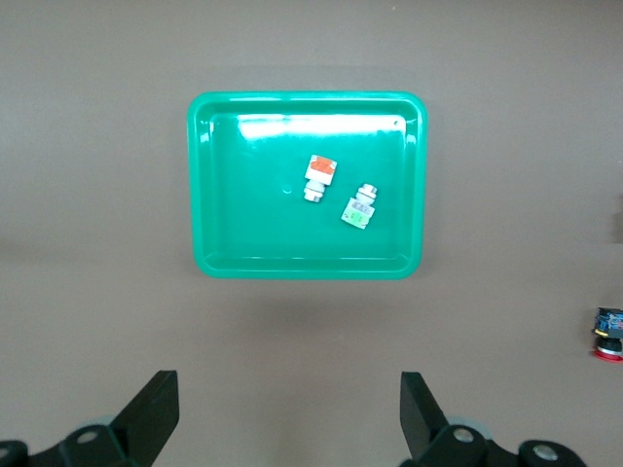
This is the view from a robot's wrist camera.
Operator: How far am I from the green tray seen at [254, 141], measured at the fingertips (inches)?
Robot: I'd put it at 17.3in.
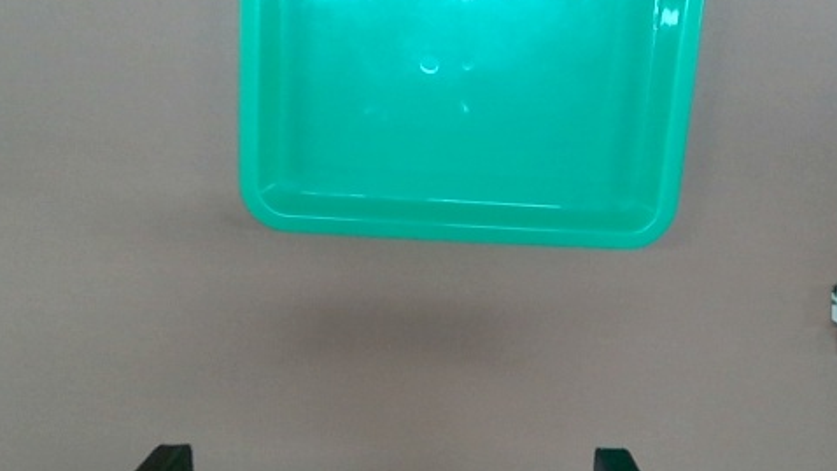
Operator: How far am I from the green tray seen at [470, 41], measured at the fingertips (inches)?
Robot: I'd put it at 15.6in.
